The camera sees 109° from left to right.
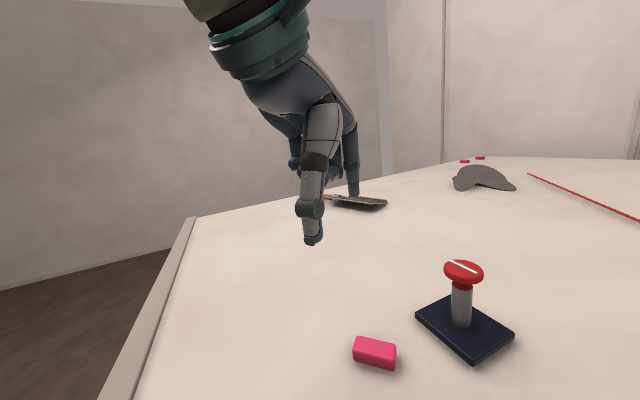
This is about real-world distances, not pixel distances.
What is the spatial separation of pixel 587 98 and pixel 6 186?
440.4cm

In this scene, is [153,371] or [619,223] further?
[619,223]

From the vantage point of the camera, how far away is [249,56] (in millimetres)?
129

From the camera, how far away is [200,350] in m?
0.340

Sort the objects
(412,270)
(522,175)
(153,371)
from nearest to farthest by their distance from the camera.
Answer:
(153,371), (412,270), (522,175)

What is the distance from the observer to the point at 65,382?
116.6 cm

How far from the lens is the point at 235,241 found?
0.720m

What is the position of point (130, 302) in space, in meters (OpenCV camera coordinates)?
(-1.449, 0.784, 1.757)

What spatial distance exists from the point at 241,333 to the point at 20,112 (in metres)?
3.176

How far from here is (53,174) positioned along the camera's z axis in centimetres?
218.9

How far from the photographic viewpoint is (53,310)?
1783 mm

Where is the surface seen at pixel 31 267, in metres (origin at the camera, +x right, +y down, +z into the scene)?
(-2.835, 0.663, 2.259)

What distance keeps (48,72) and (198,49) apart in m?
1.280

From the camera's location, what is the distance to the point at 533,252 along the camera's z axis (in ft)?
1.540

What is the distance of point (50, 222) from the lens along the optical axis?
7.375ft

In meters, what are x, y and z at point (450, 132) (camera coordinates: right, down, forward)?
(1.155, -0.597, 2.035)

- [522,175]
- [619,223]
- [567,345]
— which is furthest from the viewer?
[522,175]

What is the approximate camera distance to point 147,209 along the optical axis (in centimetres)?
253.9

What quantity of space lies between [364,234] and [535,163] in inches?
47.76

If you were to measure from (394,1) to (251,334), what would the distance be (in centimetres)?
302.5

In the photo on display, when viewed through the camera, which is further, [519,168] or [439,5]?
[439,5]

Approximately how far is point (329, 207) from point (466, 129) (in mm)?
1635

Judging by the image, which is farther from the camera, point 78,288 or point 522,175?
point 78,288
